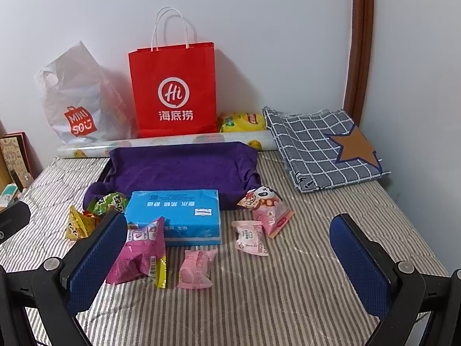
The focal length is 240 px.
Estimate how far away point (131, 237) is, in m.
0.29
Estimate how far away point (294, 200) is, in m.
0.46
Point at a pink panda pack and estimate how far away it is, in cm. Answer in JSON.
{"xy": [268, 208], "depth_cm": 39.4}
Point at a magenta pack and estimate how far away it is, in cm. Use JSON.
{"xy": [139, 251], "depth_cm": 28.2}
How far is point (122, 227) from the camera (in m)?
0.10
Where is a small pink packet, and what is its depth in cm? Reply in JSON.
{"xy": [251, 237], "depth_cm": 36.3}
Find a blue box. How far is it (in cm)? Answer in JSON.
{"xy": [174, 217], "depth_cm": 34.6}
